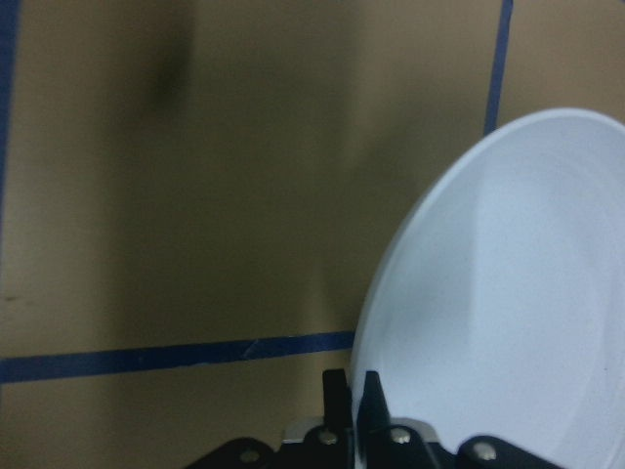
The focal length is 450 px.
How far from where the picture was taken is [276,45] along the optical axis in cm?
20.1

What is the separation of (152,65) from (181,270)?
0.083 meters

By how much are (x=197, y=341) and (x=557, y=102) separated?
0.265 m

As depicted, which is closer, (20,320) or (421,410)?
(20,320)

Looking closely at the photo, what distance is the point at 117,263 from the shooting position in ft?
0.595

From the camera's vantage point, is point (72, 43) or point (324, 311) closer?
point (72, 43)

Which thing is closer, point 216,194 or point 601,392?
point 216,194

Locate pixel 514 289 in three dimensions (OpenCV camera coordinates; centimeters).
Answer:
(9.1, 2.4, 20.8)

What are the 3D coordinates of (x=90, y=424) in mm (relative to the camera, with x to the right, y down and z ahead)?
(-92, 77, 184)

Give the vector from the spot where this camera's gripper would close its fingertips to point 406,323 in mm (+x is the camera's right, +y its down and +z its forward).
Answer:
(25, -22, 25)

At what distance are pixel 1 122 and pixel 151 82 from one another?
54 millimetres

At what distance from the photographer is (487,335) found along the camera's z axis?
0.206 meters

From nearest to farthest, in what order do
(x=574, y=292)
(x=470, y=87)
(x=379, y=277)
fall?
(x=379, y=277) → (x=574, y=292) → (x=470, y=87)

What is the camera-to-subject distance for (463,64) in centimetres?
25.2

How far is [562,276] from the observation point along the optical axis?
0.217m

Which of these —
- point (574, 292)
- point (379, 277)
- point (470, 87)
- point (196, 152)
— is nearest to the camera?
point (379, 277)

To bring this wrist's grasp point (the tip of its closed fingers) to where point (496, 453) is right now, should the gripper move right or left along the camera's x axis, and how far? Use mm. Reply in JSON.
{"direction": "right", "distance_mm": 29}

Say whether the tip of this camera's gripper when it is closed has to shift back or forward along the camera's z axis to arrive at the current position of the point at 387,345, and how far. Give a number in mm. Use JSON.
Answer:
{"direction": "forward", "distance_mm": 22}

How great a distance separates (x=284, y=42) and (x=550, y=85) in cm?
18.5

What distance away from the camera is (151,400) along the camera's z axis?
195mm

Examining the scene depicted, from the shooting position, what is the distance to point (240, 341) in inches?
8.30

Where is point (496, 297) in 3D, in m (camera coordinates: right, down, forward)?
(0.082, 0.028, 0.204)

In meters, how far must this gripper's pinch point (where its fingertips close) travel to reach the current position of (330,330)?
0.074

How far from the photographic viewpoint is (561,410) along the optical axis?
0.753ft

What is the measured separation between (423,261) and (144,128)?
0.405 feet

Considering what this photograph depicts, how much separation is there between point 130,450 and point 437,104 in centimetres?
22.6

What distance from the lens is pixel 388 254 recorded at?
0.164m
